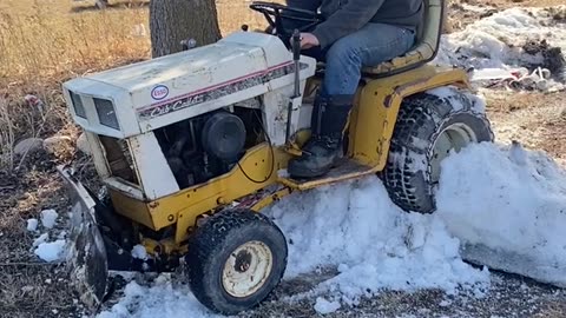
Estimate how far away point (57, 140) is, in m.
6.004
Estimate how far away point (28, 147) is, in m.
6.016
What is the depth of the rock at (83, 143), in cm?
593.0
